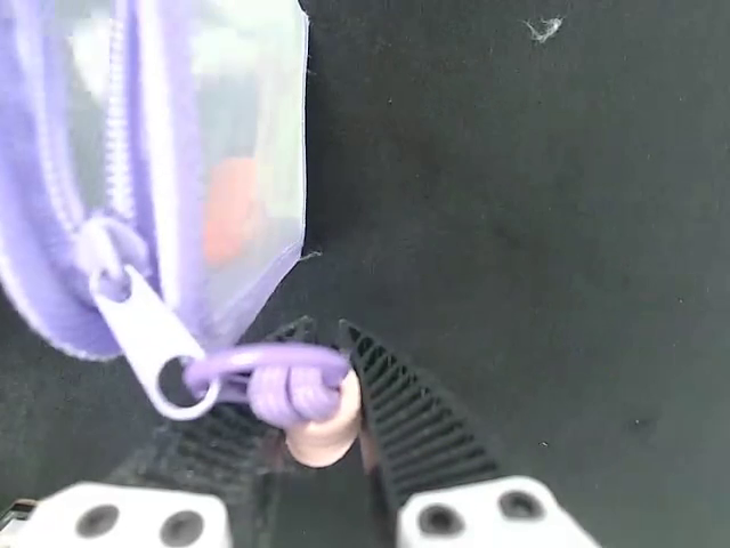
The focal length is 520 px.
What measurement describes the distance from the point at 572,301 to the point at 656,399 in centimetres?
9.0

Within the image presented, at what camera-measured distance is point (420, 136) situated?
0.292 metres

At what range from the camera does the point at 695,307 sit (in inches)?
13.22

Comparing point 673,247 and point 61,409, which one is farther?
point 673,247

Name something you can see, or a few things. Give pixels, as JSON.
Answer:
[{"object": "pouch", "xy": [251, 103]}]

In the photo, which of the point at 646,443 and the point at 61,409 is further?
the point at 646,443

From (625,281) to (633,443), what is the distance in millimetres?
105

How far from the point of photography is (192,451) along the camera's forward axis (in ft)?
0.294

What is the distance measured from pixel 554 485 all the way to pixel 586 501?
0.087 feet

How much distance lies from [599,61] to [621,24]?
0.027 m

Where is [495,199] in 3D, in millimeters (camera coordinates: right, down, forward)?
(80, -40, 303)

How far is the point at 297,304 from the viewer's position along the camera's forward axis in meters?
0.282

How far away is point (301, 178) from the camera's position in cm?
26.3

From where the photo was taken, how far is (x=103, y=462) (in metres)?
0.265

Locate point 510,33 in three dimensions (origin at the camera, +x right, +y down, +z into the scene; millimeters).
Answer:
(87, -135, 300)

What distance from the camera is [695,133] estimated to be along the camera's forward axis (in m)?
0.327

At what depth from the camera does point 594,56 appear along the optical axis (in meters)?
0.311
